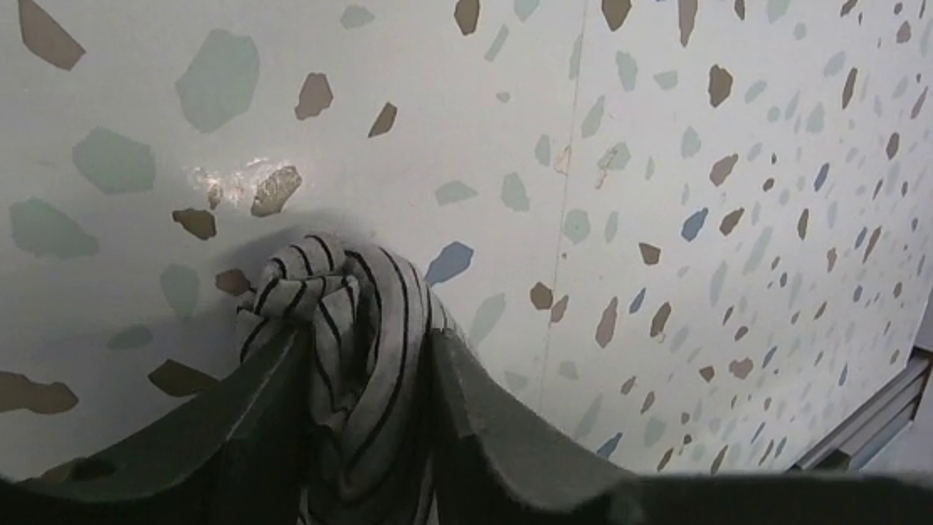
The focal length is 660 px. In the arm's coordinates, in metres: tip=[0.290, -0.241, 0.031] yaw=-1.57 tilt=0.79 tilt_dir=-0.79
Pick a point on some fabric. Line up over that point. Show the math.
Fabric: at (367, 512)
Where the gripper would land: (320, 306)
Offset right in the picture ≈ -0.016 m (as if seen from straight overhead; perspective puts the point's pixel right of the landing spot)
Offset up in the picture ≈ -0.023 m
Picture right, in the arm's axes = (cos(yaw), sin(yaw)) = (cos(-1.57), sin(-1.57)) = (0.001, -1.000)
Picture up, in the arm's axes = (-sin(yaw), cos(yaw)) = (1.000, 0.001)
Move = offset right · picture right + offset up · picture up = -0.016 · (0.001, -1.000) + (-0.023) · (1.000, 0.001) = (-0.023, 0.016) m
New position = tip + move = (0.290, -0.241) + (-0.023, 0.016) = (0.267, -0.225) m
Length of the move = √((-0.023)² + 0.016²) = 0.028 m
Lined up to begin with (within 0.02 m)? 0.028 ≥ 0.02, so no
